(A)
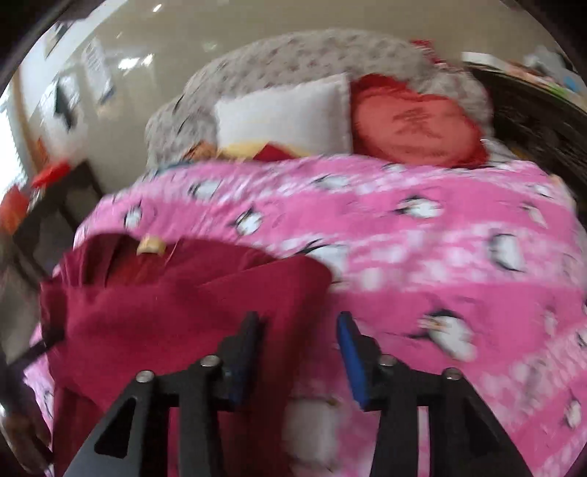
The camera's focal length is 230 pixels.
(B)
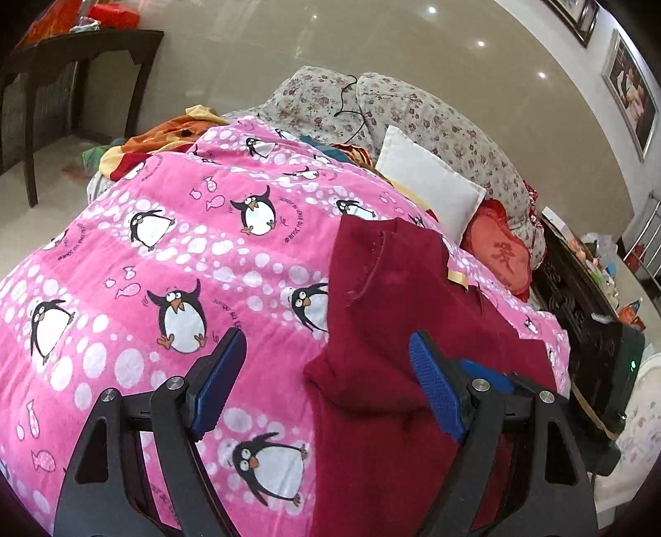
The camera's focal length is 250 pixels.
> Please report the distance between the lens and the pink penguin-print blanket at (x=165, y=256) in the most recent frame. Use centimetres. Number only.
19
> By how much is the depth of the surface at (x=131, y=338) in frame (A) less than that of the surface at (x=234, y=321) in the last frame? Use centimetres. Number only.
4
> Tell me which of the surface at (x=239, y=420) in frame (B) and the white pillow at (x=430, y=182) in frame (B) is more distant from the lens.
white pillow at (x=430, y=182) in frame (B)
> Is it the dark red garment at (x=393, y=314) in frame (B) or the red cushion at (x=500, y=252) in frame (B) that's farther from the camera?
red cushion
